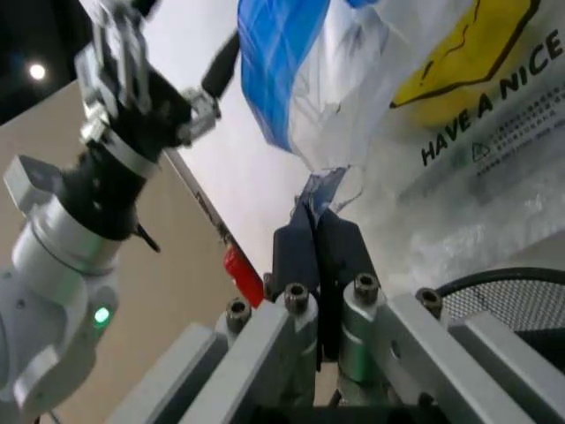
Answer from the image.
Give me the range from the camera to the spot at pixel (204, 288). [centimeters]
214 centimeters

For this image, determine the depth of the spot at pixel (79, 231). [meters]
0.24 meters

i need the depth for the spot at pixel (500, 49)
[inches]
11 inches

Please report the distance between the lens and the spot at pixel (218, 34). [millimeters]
582 millimeters

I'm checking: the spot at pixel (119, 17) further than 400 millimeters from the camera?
no

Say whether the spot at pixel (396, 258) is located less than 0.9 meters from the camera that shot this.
yes

